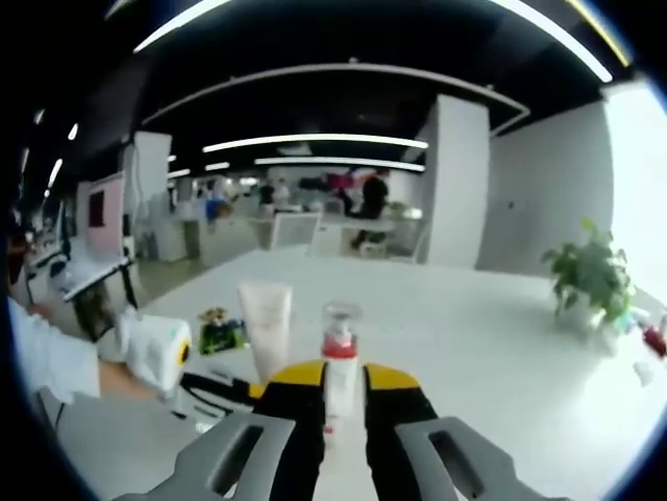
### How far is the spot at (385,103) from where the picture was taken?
roughly 113.8 inches

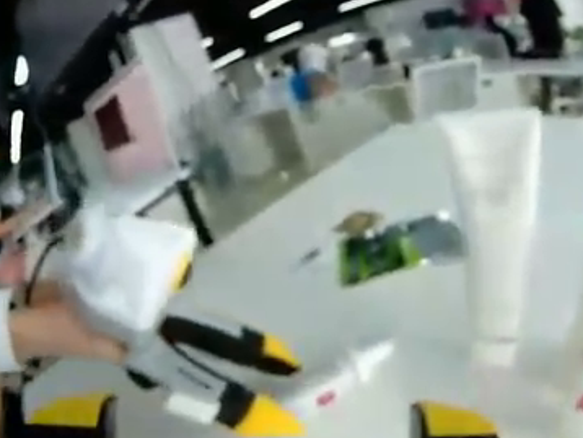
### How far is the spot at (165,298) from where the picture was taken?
roughly 7.4 inches

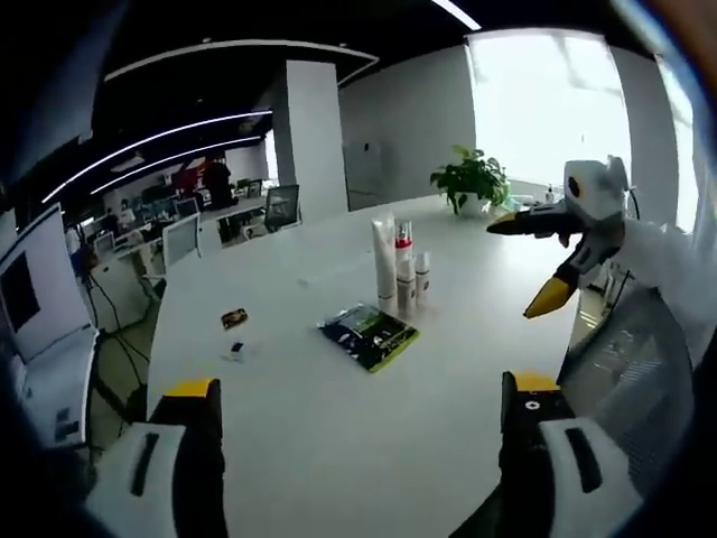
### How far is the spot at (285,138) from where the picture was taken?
roughly 101.5 inches

